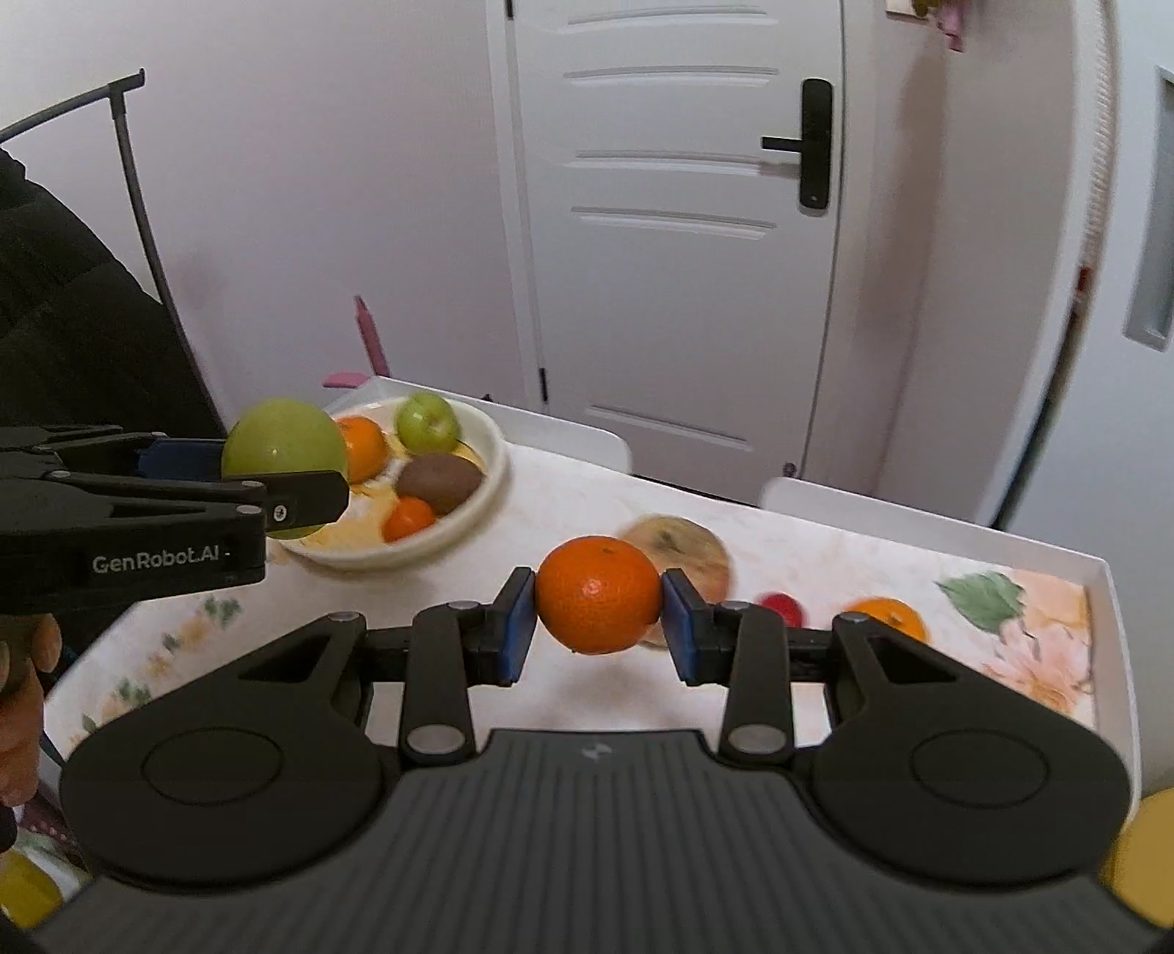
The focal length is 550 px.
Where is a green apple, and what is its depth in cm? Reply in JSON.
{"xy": [425, 419], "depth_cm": 42.3}
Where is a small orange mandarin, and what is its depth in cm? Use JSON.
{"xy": [596, 591], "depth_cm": 12.6}
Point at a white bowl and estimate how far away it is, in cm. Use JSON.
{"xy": [483, 435], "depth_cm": 43.7}
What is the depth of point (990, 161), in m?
0.398
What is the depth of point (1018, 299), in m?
0.330
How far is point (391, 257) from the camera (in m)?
1.033
